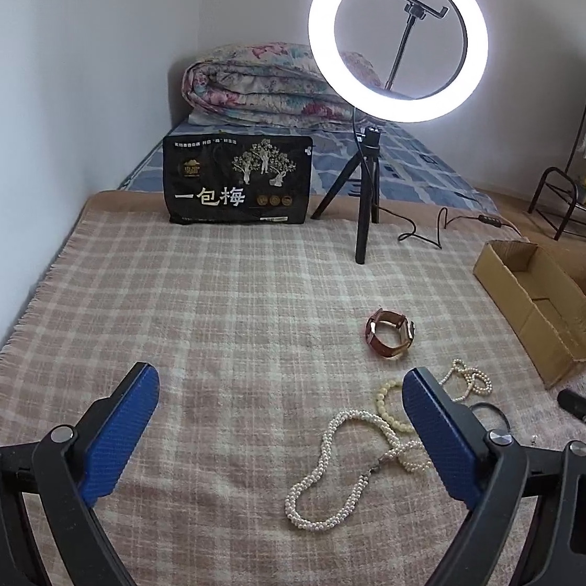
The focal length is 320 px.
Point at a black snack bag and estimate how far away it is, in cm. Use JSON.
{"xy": [236, 180], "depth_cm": 49.1}
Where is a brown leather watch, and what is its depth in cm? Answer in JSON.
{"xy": [391, 333], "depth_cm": 37.3}
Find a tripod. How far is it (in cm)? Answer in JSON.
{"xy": [368, 200], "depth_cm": 46.3}
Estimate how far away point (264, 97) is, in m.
1.023
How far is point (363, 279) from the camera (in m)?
0.445
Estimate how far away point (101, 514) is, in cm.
18.6
